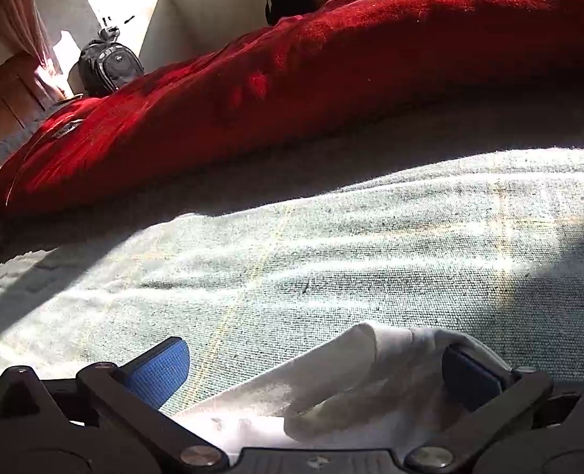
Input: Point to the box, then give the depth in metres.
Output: I can't tell, because I don't see any box.
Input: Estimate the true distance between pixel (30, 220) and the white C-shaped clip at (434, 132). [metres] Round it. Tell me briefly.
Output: I can't answer that: there isn't a white C-shaped clip in the photo.
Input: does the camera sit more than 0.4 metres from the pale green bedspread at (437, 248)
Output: no
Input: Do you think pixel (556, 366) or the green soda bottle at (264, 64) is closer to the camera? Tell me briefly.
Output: I don't see a green soda bottle.
